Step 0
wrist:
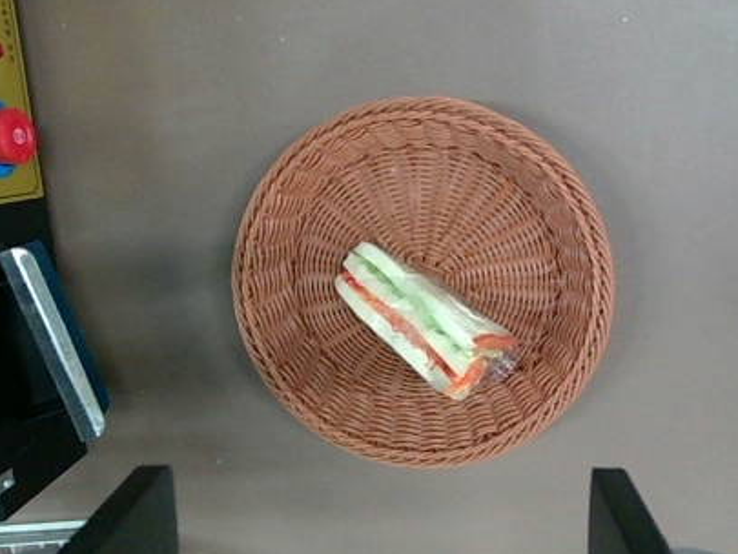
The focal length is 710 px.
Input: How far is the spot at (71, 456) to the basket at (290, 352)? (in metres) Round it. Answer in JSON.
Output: {"result_m": 0.21}
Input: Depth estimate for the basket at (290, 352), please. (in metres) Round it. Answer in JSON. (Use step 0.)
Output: {"result_m": 0.60}
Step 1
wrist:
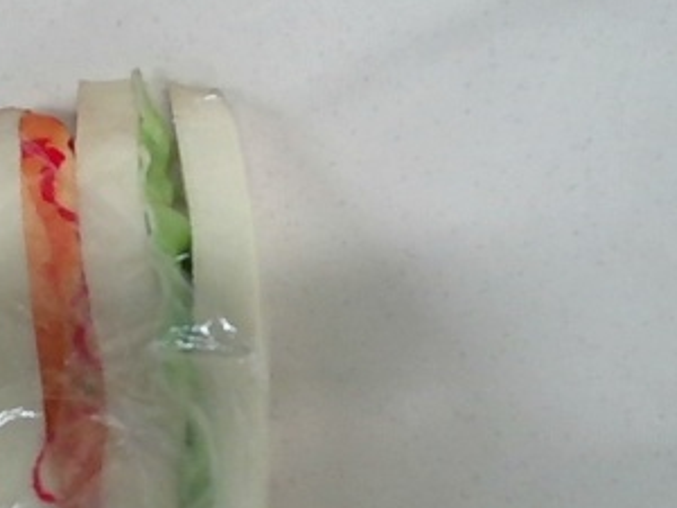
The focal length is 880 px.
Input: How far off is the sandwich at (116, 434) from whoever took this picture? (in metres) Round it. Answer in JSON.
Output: {"result_m": 0.12}
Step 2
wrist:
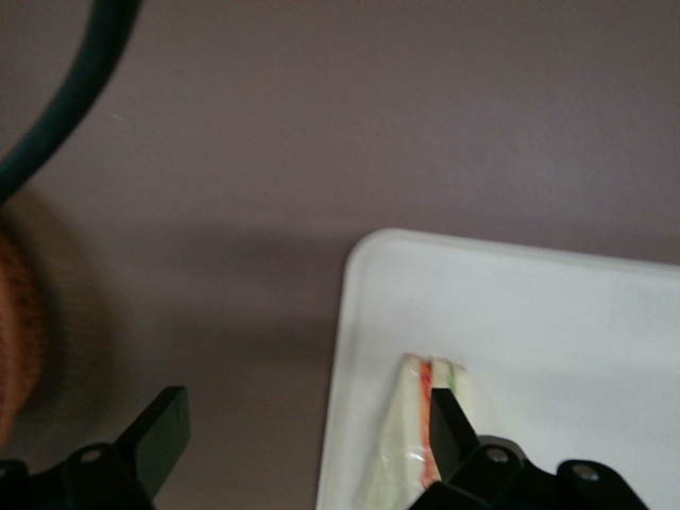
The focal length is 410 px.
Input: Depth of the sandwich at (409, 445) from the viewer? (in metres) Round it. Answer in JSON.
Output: {"result_m": 0.31}
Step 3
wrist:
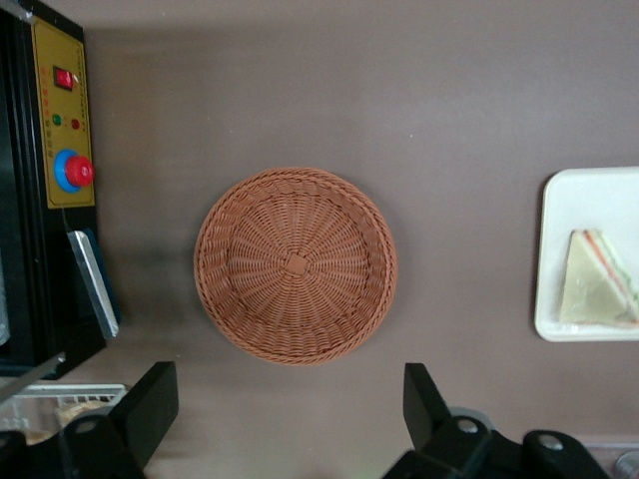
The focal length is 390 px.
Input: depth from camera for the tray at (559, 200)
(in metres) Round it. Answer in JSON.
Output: {"result_m": 0.57}
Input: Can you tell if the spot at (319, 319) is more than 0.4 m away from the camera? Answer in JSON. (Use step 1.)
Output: {"result": false}
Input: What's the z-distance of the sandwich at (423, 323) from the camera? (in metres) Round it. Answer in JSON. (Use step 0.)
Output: {"result_m": 0.50}
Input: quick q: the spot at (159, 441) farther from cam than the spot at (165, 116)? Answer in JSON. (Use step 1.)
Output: {"result": false}
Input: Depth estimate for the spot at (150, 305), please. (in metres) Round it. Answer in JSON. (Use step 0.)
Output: {"result_m": 0.64}
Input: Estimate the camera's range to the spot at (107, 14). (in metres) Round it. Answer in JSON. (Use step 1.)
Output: {"result_m": 0.17}
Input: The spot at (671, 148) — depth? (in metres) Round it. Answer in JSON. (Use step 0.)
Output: {"result_m": 0.53}
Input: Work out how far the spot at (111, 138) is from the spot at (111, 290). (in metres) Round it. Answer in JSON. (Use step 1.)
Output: {"result_m": 0.03}
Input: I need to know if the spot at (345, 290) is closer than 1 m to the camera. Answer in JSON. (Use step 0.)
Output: {"result": true}
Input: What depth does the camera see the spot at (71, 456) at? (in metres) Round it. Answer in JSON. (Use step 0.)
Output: {"result_m": 0.63}
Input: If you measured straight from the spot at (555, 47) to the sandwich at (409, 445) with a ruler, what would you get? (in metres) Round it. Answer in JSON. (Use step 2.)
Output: {"result_m": 0.30}
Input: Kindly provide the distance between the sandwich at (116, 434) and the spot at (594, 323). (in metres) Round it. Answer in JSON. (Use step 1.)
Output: {"result_m": 0.11}
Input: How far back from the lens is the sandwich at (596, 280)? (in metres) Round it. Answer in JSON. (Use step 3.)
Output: {"result_m": 0.59}
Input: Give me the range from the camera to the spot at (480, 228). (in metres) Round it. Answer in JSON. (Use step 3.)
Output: {"result_m": 0.59}
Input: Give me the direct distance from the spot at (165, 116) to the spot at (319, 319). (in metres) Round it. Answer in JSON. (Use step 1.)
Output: {"result_m": 0.05}
